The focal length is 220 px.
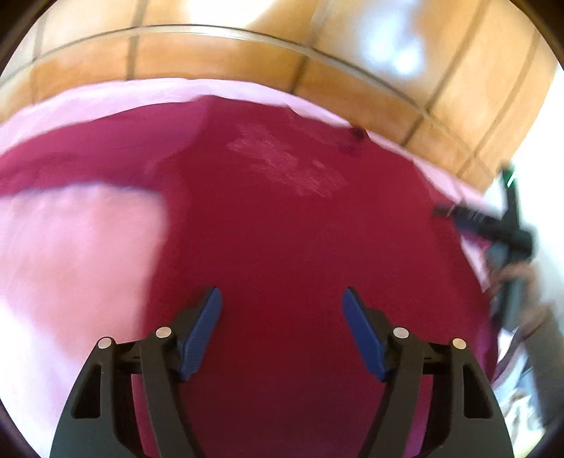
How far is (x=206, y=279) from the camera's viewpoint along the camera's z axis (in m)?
0.12

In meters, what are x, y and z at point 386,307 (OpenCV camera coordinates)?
(0.082, 0.058, 0.150)

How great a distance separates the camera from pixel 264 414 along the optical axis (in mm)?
87

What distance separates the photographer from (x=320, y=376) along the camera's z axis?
108 mm

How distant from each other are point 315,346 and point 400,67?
603 millimetres

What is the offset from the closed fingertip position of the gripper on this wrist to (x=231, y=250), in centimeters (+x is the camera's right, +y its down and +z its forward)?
(-3.4, -2.4, 1.1)

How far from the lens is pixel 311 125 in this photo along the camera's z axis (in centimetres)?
29.3

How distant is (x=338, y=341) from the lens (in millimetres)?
124

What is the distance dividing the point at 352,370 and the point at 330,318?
0.129 ft

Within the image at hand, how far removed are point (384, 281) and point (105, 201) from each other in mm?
240

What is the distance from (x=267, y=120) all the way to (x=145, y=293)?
0.25 meters

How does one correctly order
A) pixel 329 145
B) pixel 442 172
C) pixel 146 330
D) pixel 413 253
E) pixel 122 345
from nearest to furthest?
pixel 122 345, pixel 146 330, pixel 413 253, pixel 329 145, pixel 442 172

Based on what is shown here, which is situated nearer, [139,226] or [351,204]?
[139,226]

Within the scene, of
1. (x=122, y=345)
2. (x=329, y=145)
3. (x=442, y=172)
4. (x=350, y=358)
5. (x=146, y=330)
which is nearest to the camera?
(x=122, y=345)

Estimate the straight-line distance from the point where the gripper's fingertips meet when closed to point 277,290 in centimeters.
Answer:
0.5

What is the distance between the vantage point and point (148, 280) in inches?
4.48

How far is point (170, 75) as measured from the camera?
0.32m

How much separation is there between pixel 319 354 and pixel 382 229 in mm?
145

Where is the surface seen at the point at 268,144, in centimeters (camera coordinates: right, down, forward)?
(-1.6, -10.2, 23.0)

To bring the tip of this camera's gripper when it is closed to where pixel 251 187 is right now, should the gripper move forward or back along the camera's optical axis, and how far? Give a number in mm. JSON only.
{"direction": "forward", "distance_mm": 50}

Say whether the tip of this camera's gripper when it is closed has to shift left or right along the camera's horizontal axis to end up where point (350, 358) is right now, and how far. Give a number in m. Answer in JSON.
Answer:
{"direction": "right", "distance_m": 0.045}

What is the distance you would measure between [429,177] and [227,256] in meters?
0.51

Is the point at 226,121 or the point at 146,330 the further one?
the point at 226,121

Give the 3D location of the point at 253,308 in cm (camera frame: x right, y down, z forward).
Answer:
(-1.7, 4.4, 12.4)

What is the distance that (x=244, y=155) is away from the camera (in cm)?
20.4

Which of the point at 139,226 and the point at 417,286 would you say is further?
the point at 417,286

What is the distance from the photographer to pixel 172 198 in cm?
15.2
